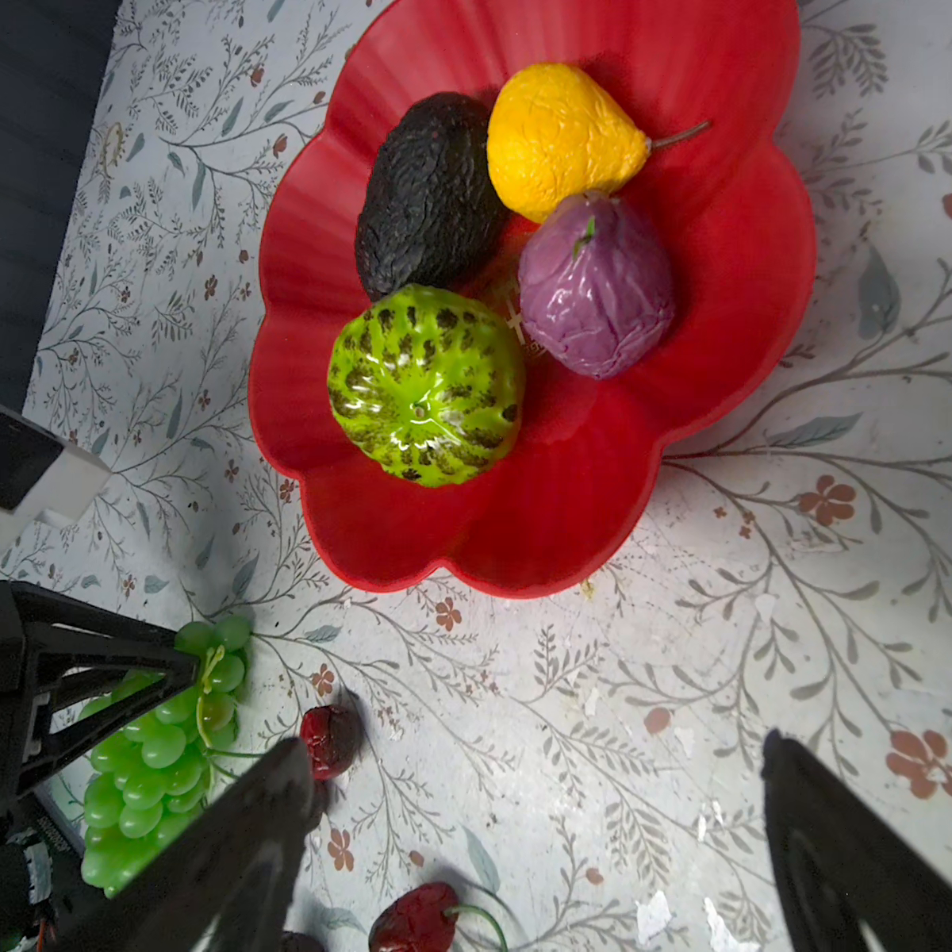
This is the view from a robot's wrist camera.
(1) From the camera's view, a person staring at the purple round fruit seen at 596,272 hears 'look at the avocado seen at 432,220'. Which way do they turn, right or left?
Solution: left
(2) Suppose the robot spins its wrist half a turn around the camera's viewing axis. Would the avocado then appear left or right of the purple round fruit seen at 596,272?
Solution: right
